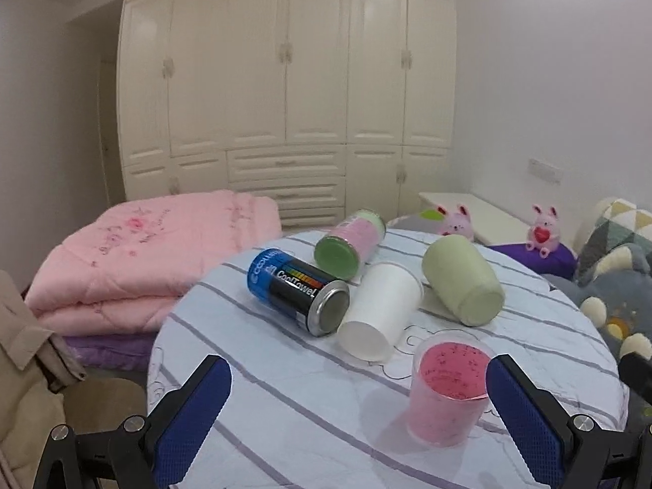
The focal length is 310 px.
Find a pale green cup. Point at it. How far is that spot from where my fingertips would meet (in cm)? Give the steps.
Where the fingertips would meet: at (356, 349), depth ~ 13.1 cm
Pale green cup: at (463, 284), depth ~ 32.4 cm
Ahead = object depth - fingertip depth = 32.4 - 13.1 = 19.3 cm
Right of the fingertips ~ 11.7 cm
Down from the fingertips ~ -1.8 cm
Distance = sqrt(ahead**2 + right**2 + down**2) = sqrt(19.3**2 + 11.7**2 + (-1.8)**2) = 22.6 cm
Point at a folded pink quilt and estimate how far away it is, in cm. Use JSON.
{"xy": [152, 259], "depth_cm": 77.1}
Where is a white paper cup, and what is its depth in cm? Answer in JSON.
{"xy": [381, 309], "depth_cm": 27.6}
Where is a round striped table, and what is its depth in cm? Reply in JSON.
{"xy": [312, 440], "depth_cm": 20.6}
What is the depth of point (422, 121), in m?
1.94
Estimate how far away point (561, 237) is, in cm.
118.8
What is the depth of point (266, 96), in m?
1.65
